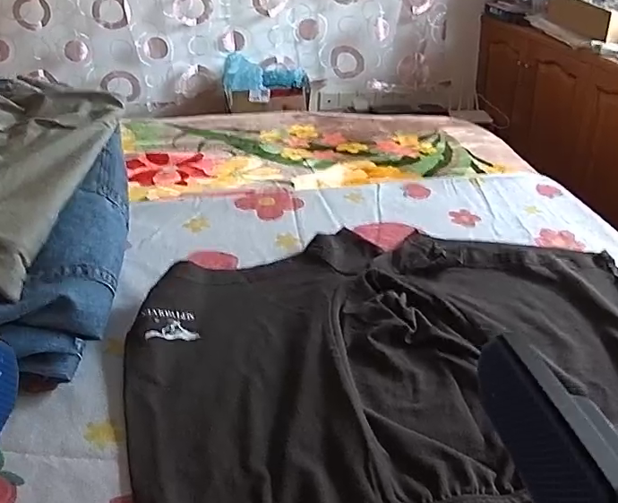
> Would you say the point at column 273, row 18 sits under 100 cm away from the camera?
Nope.
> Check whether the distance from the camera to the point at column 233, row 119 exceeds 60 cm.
Yep.
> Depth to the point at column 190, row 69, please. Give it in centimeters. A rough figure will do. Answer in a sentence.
The point at column 190, row 69 is at a depth of 201 cm.
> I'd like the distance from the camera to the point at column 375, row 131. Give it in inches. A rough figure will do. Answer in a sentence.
From the lens, the point at column 375, row 131 is about 59 in away.
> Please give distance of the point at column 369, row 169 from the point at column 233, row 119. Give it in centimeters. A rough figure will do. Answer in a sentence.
The straight-line distance between the point at column 369, row 169 and the point at column 233, row 119 is 42 cm.
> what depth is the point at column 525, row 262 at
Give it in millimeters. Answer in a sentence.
The point at column 525, row 262 lies at roughly 441 mm from the camera.
